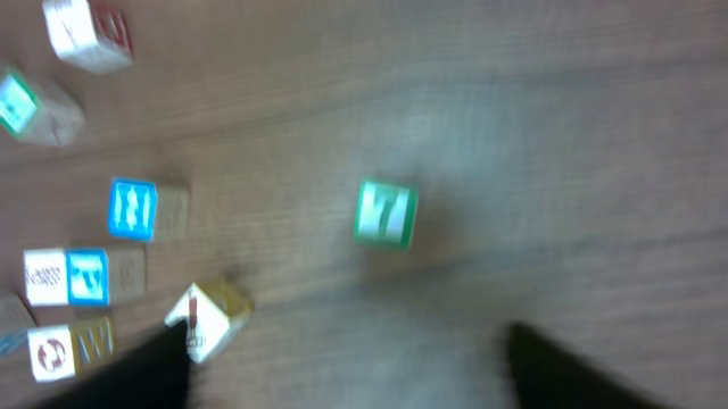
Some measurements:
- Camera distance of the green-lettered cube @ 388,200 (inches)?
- 7 in, roughly.
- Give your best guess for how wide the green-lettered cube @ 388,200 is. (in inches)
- About 1 in.
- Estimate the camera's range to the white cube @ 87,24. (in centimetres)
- Roughly 22 cm from the viewpoint.
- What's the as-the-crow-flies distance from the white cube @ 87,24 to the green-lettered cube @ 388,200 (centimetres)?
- Roughly 21 cm.
